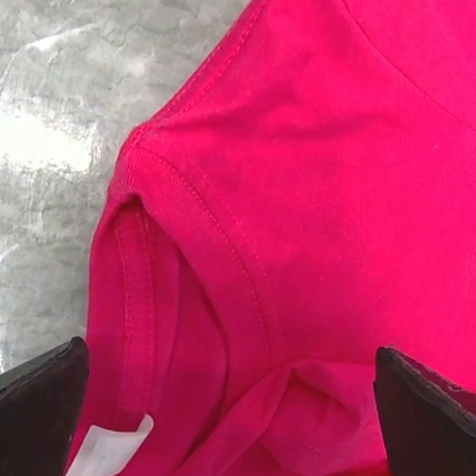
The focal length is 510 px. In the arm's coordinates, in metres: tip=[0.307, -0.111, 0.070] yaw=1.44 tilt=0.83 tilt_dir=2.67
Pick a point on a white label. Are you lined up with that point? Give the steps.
White label: pixel (106, 451)
Where the gripper would land if lowered vertically: (187, 326)
Gap right in the image ≈ -0.033 m
Gap up in the image ≈ -0.042 m
Image right, in the arm's axes = (cos(yaw), sin(yaw)) = (cos(1.44), sin(1.44)) = (0.130, 0.991)
Image up, in the arm's axes = (-sin(yaw), cos(yaw)) = (-0.991, 0.130)
Move = gap right · image right + gap up · image up = -0.033 · (0.130, 0.991) + (-0.042) · (-0.991, 0.130) = (0.037, -0.038) m
Goal = tip + move = (0.307, -0.111) + (0.037, -0.038) = (0.344, -0.149) m
Length of the move = √(0.037² + (-0.038)²) = 0.053 m
Lined up (within 0.02 m)? 0.053 ≥ 0.02, so no
